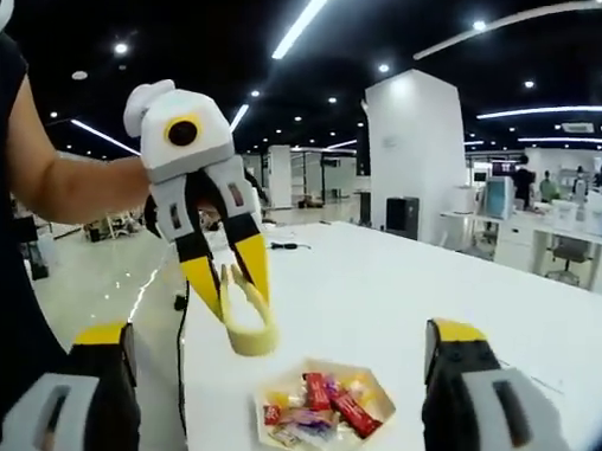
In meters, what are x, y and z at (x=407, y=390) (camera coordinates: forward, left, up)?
(0.342, -0.194, -0.291)

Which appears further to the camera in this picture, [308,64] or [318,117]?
[318,117]

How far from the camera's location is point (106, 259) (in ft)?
10.66

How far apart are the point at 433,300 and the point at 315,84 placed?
3.69m

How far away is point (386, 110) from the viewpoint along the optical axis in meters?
3.04

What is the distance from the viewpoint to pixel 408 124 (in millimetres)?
2759

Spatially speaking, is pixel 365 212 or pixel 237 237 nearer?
pixel 237 237

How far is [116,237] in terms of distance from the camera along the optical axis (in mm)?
4701

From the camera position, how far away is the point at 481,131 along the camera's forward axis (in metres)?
4.69

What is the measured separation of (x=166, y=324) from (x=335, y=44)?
11.374 ft

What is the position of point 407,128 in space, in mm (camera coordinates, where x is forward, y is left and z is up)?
(2785, -1361, 1205)

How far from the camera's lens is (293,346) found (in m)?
0.50

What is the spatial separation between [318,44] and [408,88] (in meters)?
1.24

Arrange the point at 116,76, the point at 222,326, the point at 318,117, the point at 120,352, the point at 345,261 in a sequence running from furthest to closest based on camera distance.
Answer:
the point at 318,117
the point at 116,76
the point at 345,261
the point at 222,326
the point at 120,352

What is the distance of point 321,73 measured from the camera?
3.11 meters

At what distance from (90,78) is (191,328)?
3.80m

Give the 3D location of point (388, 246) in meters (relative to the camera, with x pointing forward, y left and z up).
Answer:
(1.284, -0.469, -0.116)

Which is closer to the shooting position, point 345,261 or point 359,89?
point 345,261

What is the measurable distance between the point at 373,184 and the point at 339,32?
2135 millimetres

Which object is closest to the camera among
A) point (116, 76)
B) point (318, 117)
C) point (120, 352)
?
point (120, 352)

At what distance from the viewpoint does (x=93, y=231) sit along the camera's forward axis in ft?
13.64

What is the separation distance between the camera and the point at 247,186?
0.20 metres

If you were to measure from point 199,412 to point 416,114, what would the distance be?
128.01 inches
